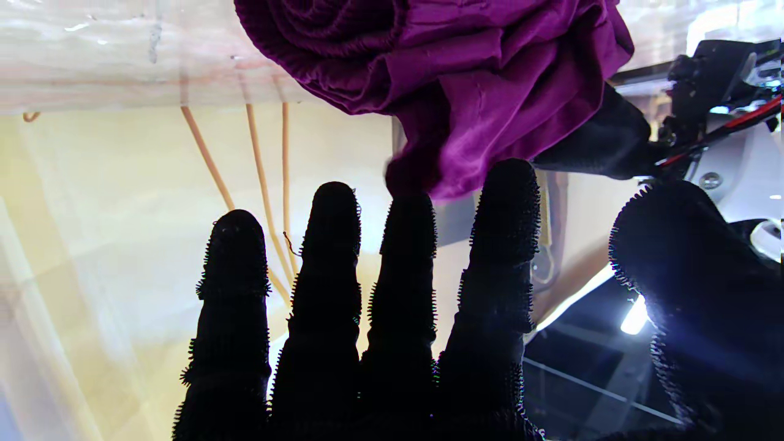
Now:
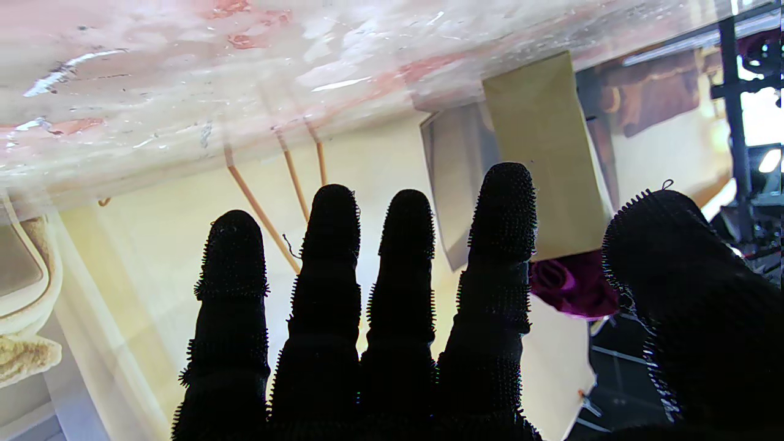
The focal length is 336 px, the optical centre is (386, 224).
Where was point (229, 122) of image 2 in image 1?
[183, 27]
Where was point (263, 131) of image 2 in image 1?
[222, 60]
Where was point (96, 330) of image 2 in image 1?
[0, 258]
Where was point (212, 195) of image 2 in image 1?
[160, 136]
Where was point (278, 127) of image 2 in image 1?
[240, 59]
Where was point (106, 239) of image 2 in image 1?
[27, 160]
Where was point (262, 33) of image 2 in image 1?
out of view
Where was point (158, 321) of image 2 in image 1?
[76, 260]
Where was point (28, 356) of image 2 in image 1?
out of view
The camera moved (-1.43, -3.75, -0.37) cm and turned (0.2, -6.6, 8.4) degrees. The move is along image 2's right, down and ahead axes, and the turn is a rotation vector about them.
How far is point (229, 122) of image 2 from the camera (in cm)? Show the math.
Same point in image 1: (183, 27)
Lens distortion: small
Without the rotation = (183, 27) rotated by (-0.2, 6.6, -8.4) degrees = (209, 68)
Parallax in y = 68 - 122 = -54 px
Pixels from centre = 68 - 224 = -156 px
Depth = (focal length · move down - pixels from centre · move ahead) / parallax = (336 · (-3.75) - (-156) · (-0.37)) / (-54) = (-1260 - 57.72) / (-54) = -1317.72 / (-54) = 24.4 cm
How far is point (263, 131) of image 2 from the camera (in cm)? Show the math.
Same point in image 1: (222, 60)
Lens distortion: small
Without the rotation = (222, 60) rotated by (-0.2, 6.6, -8.4) degrees = (247, 91)
Parallax in y = 91 - 131 = -40 px
Pixels from centre = 91 - 224 = -133 px
Depth = (focal length · move down - pixels from centre · move ahead) / parallax = (336 · (-3.75) - (-133) · (-0.37)) / (-40) = (-1260 - 49.21) / (-40) = -1309.21 / (-40) = 32.7 cm
